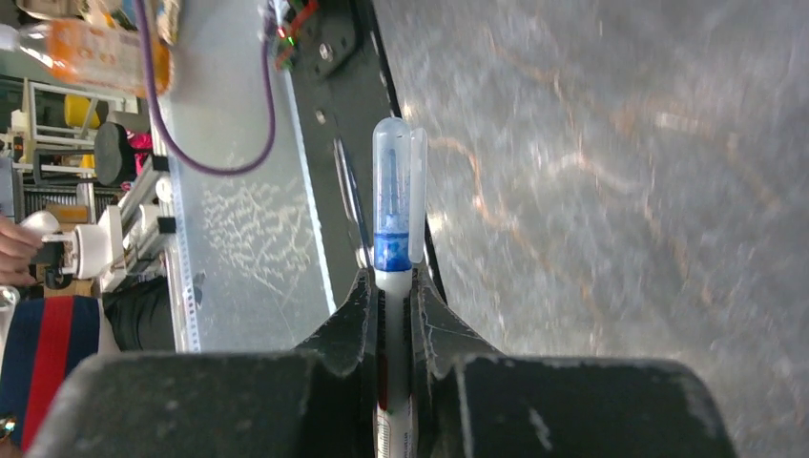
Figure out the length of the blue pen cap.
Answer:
~4.4 centimetres
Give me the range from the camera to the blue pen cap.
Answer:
~11.6 centimetres
